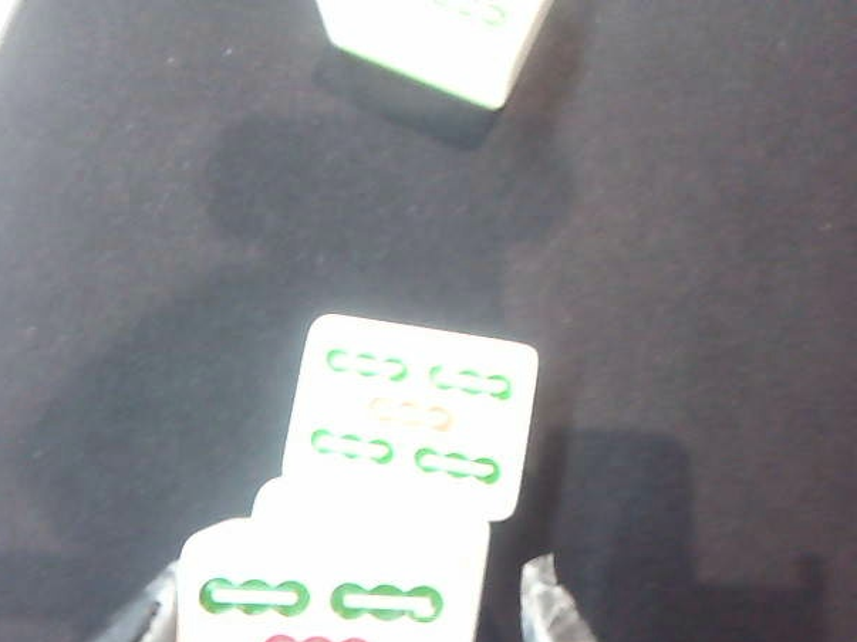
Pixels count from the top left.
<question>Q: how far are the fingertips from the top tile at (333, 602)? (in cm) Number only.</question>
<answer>0.3</answer>
